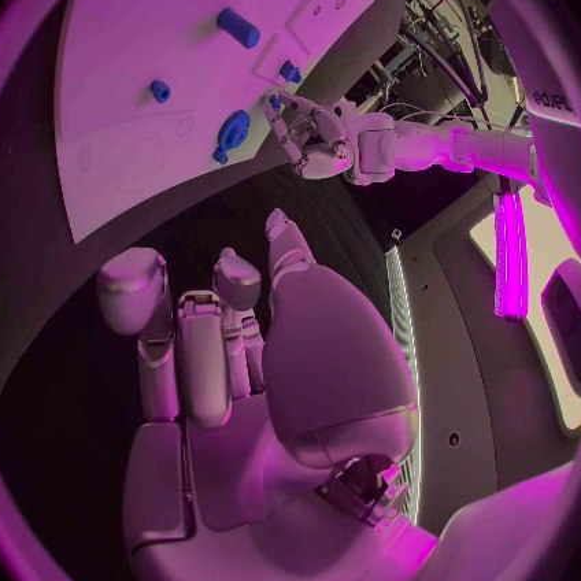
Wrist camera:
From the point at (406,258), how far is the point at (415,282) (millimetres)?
Around 465 mm
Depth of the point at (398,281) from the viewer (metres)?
Around 2.41 m
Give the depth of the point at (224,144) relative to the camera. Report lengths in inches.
Around 10 in
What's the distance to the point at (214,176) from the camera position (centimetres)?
Around 34 cm
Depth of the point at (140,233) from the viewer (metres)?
Around 0.24 m
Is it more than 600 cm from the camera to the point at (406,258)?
No
